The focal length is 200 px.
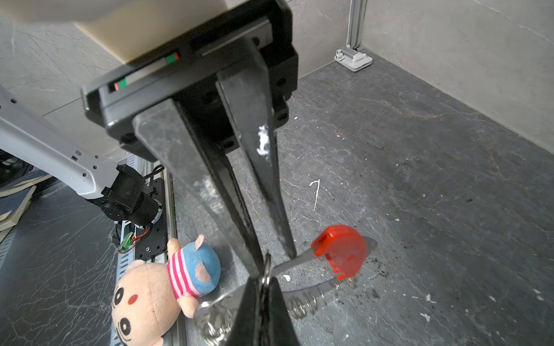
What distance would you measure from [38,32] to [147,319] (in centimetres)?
61.0

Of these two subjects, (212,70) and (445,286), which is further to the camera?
(445,286)

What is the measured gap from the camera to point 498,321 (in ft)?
0.915

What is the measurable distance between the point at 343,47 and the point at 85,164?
74.2 cm

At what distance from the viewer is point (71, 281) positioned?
408 millimetres

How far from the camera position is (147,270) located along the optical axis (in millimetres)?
313

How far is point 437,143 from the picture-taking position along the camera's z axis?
43.7cm

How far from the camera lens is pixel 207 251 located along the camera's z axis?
0.339 m

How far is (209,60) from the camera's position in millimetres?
84

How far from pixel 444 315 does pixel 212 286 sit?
338 mm

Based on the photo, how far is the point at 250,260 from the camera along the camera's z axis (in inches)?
3.35

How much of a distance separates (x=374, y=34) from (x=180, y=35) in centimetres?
75.6

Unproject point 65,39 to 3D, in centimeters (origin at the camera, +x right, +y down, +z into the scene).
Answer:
(-49.2, -29.3, 42.7)

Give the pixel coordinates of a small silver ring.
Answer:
(266, 268)

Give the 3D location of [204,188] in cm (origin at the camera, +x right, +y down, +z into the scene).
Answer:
(-3.1, 0.6, 8.1)

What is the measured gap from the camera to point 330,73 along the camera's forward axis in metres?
0.640

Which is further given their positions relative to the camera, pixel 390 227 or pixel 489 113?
pixel 489 113

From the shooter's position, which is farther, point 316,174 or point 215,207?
point 316,174
